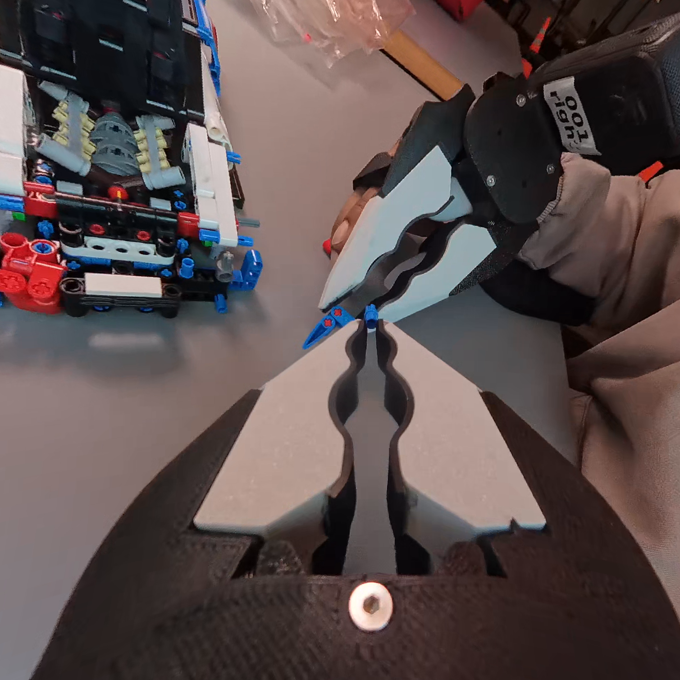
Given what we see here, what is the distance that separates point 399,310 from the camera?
0.20 m

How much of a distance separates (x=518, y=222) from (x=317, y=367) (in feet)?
0.55

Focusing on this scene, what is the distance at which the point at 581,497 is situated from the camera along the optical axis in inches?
2.49

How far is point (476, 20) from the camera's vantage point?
0.93m

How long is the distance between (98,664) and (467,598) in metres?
0.05

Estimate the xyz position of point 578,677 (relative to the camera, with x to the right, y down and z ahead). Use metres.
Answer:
(0.029, 0.041, 0.039)

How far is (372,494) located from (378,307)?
9.6cm

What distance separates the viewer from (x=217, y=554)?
2.37 inches

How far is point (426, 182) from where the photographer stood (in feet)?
0.62

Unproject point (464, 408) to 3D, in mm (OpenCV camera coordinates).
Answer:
(32, 17, 87)

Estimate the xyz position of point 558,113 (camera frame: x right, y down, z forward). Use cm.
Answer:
(11.5, -11.7, 18.4)

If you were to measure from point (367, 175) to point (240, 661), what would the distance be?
0.22 m

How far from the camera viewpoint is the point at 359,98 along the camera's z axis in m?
0.42

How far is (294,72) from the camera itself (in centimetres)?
37.6

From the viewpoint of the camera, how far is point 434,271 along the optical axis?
0.660 feet

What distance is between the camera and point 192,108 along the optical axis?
0.20 m

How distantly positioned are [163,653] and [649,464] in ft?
0.88

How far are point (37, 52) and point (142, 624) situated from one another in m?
0.20
